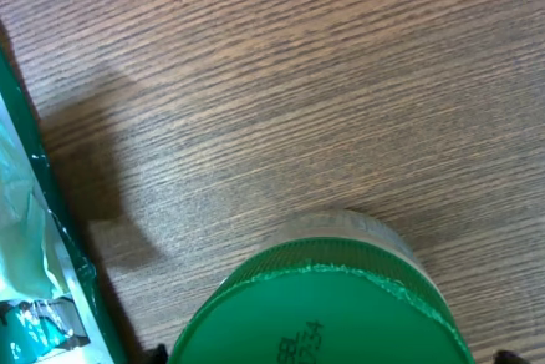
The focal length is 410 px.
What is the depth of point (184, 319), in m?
0.17
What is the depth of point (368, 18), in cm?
14.6
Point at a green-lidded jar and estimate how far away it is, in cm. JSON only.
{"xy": [321, 359], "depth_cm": 7.9}
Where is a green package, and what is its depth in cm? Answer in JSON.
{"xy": [3, 247], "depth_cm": 12.7}
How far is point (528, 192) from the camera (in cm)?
15.2
